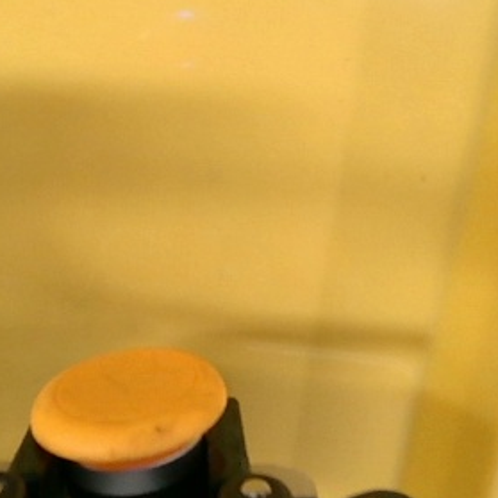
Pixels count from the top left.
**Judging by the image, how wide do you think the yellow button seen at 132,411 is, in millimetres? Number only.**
37

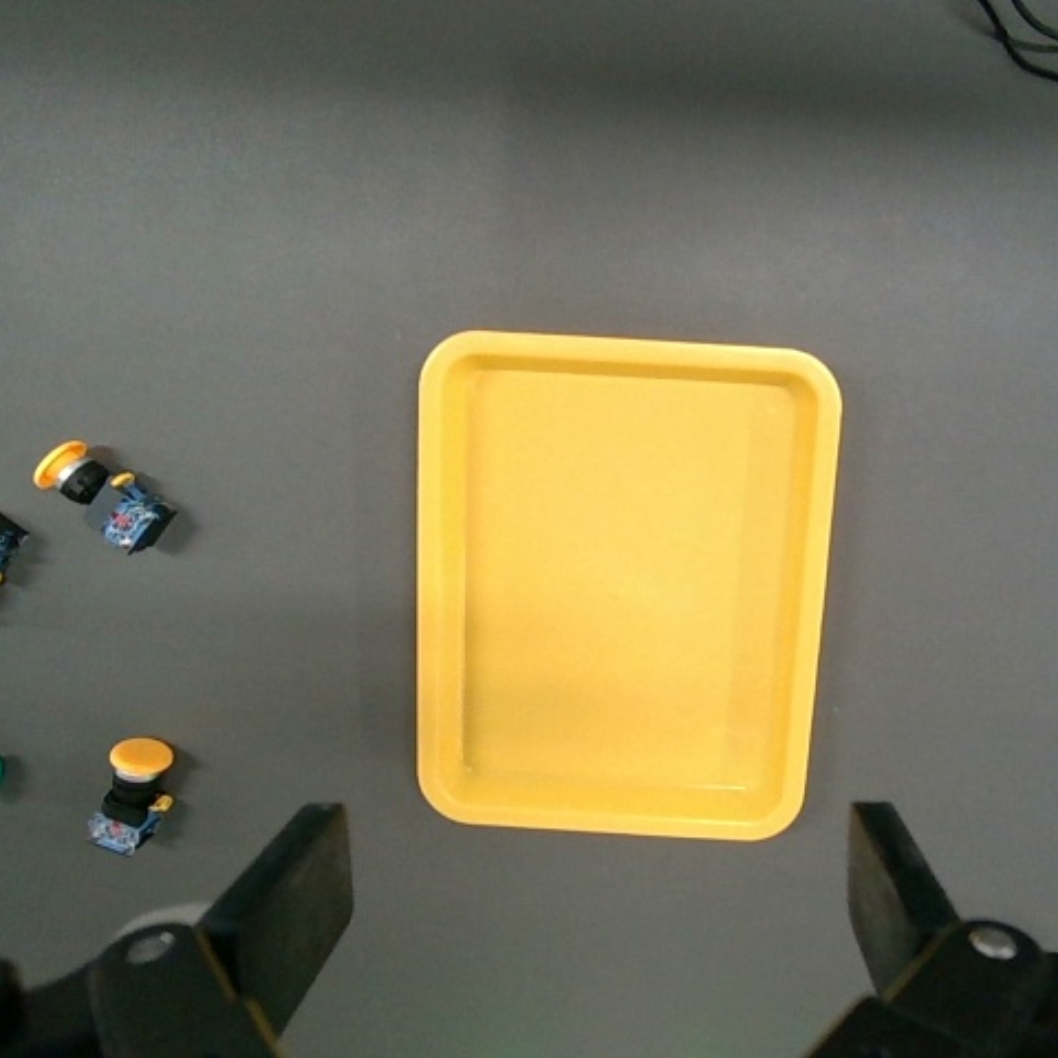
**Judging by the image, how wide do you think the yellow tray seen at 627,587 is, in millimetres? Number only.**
266

